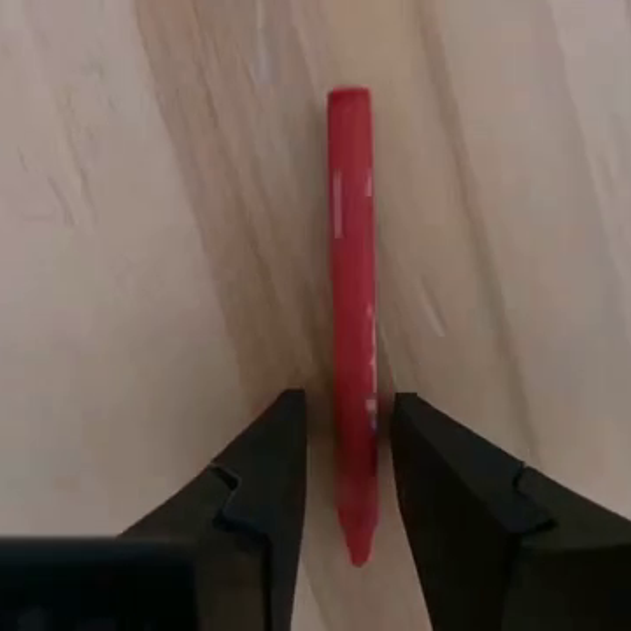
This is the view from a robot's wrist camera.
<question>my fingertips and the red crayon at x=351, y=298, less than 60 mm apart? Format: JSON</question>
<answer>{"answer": true}</answer>
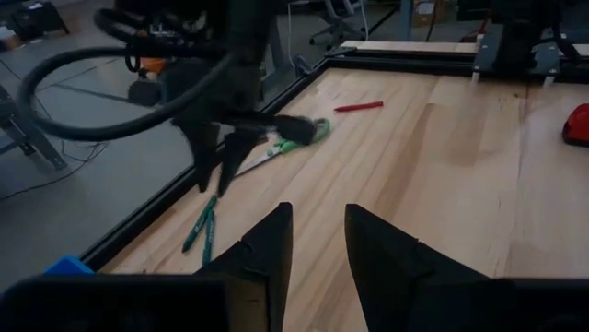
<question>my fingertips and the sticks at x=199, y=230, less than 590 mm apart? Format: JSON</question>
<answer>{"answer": true}</answer>
